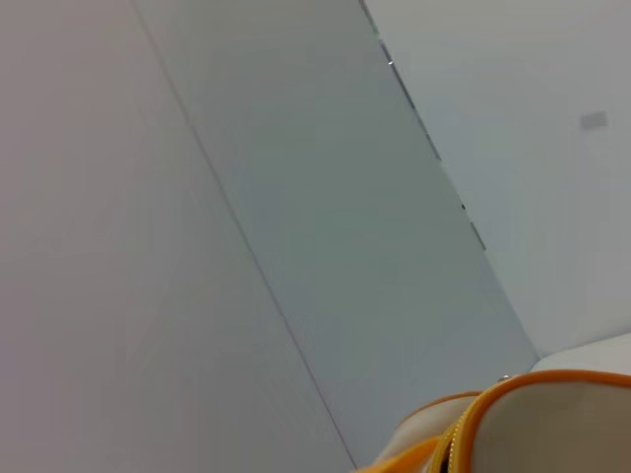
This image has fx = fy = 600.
Operator: Range to pixel <363, 128>?
a) 54.8 cm
b) 38.4 cm
c) 78.2 cm
Robot: c)
Operator: Would pixel <408, 207> be more than 30 cm from the camera in this shot?
a) No
b) Yes
Robot: b)
Operator: What's the distance from my viewpoint to pixel <589, 74>?
a) 27.5 cm
b) 132.1 cm
c) 46.4 cm
d) 78.3 cm
Robot: d)
Operator: Range to pixel <513, 48>?
a) 81.3 cm
b) 22.7 cm
c) 12.0 cm
d) 43.0 cm
Robot: a)
Operator: Estimate the distance from the camera to pixel <516, 71>.
a) 160.9 cm
b) 81.7 cm
Robot: b)
